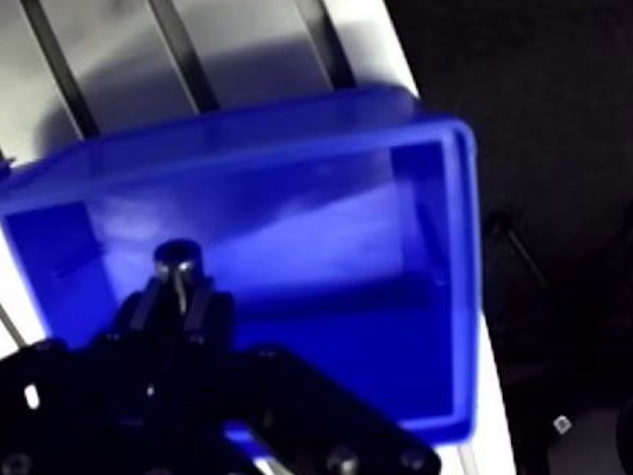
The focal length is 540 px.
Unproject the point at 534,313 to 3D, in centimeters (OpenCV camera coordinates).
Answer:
(50.7, 17.3, 116.6)

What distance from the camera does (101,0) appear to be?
0.177 meters

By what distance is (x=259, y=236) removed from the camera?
21.6 centimetres

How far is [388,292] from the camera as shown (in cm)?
22.1

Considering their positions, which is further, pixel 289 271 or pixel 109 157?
pixel 289 271

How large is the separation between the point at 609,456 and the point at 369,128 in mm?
852

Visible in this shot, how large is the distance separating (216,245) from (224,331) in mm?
80

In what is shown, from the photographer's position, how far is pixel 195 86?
19.7 cm

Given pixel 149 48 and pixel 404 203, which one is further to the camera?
pixel 404 203

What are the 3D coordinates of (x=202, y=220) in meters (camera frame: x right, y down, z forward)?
(-0.046, -0.007, 0.214)

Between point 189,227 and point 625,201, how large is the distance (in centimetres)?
111.6

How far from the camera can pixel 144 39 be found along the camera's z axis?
0.605 ft

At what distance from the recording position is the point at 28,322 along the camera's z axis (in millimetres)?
241

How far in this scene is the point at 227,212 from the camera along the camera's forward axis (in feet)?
0.696

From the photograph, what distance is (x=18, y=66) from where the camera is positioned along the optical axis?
18.9 cm

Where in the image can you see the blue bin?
[233, 136]

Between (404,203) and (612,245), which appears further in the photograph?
(612,245)

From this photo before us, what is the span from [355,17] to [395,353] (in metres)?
0.123
